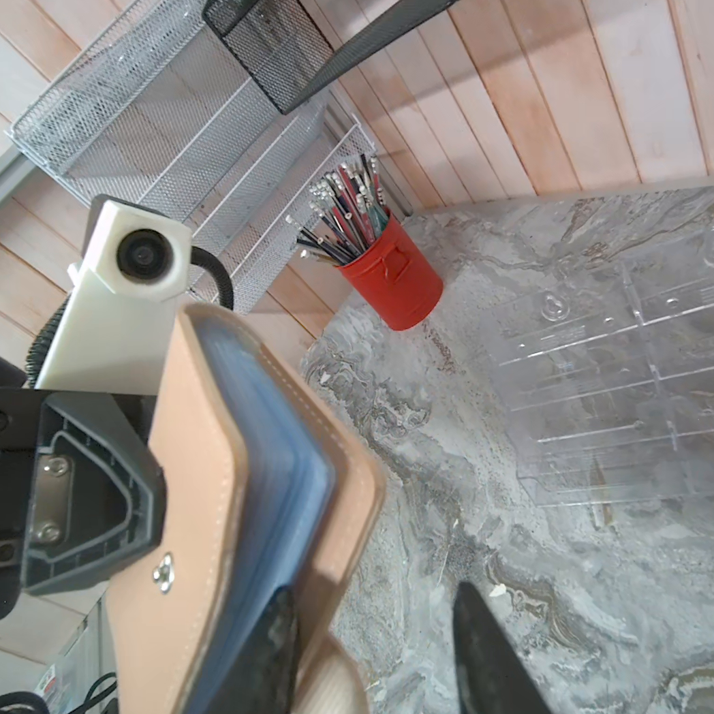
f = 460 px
Query: how far the pale blue-grey sleeves @ (289,464) from gripper fingers
Report lengths in inches.
Result: 1.4 in.
